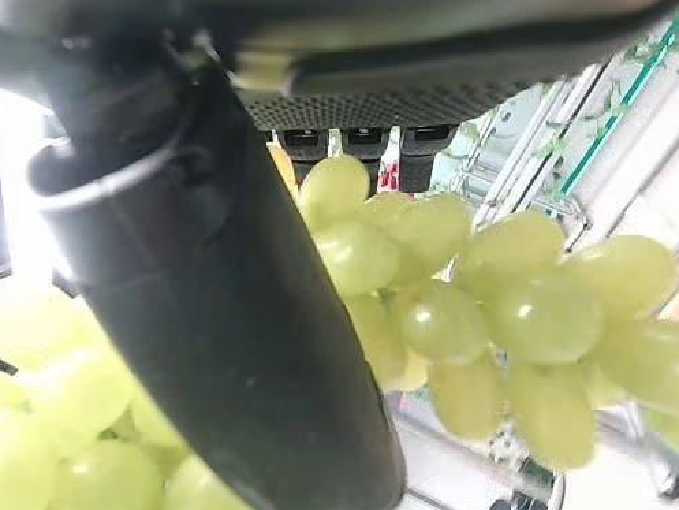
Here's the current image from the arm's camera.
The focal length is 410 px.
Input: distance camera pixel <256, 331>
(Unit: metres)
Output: 0.067 m
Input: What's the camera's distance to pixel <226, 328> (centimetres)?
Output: 6.5 cm
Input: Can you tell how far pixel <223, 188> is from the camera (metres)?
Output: 0.058 m
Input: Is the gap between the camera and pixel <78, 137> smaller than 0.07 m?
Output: yep
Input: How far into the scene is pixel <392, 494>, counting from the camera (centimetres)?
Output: 9.3 cm
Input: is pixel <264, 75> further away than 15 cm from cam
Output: nope
